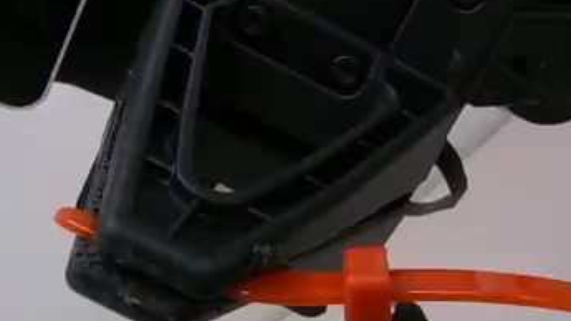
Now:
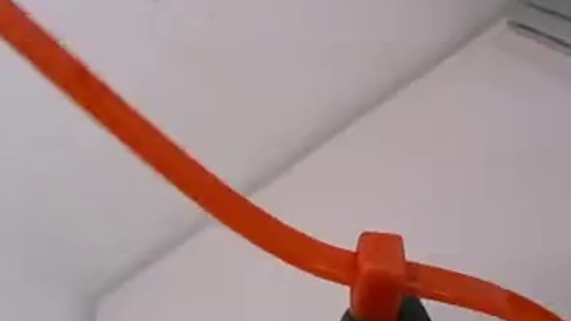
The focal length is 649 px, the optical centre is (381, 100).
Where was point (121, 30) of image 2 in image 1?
hidden
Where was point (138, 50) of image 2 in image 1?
hidden
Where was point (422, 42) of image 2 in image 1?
hidden
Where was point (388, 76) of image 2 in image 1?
[472, 134]
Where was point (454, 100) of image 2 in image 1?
[544, 155]
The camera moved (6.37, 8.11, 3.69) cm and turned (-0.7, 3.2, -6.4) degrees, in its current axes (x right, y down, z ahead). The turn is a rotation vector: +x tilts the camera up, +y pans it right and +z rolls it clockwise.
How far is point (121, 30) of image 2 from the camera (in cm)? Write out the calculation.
Match in image 1: hidden, so can't triangulate
Depth by eye ≈ 78.4 cm
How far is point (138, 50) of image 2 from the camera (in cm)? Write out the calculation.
Match in image 1: hidden, so can't triangulate
Depth by eye ≈ 79.7 cm
